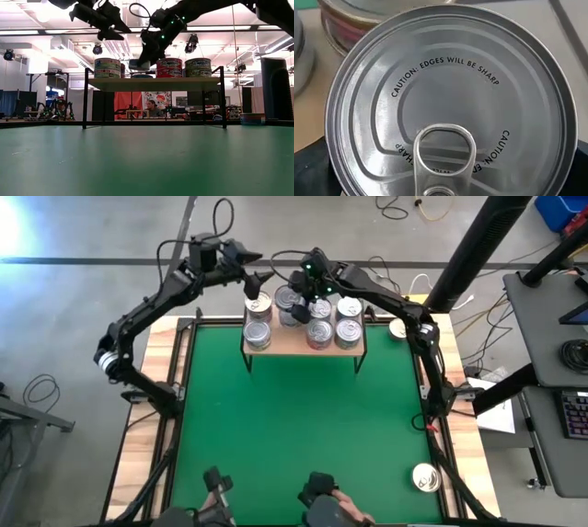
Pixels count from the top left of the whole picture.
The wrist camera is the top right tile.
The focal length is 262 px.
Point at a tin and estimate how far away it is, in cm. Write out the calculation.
Location: (450, 129)
Opposite edges: (325, 123), (576, 126)
Size in the image = √((576 - 325)² + (126 - 123)²) = 251 px
Actual size ≈ 8.5 cm
Depth = focal length × actual size / size in the image = 262 × 8.5 / 251 = 8.9 cm
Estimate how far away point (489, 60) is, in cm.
10.1
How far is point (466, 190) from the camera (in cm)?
9.0
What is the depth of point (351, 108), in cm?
9.3
